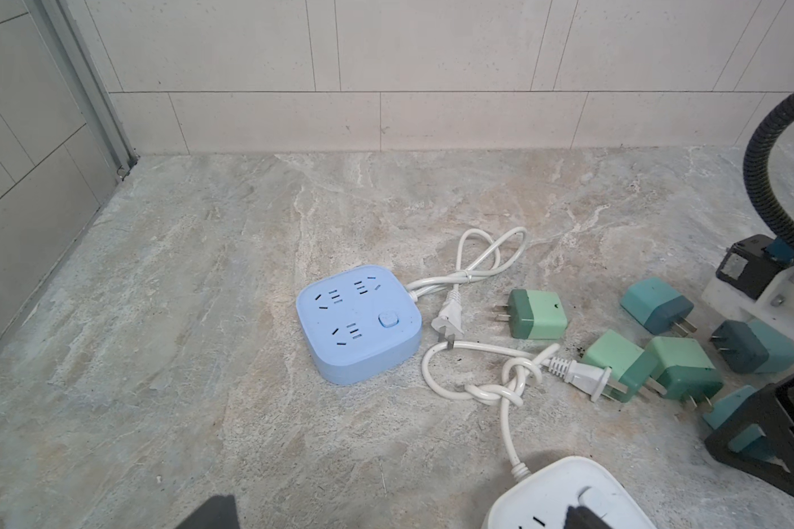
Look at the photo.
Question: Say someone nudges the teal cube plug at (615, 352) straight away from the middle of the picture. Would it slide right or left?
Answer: right

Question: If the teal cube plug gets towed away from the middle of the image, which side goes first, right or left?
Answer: right

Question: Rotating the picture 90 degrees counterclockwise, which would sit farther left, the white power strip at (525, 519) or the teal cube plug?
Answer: the teal cube plug

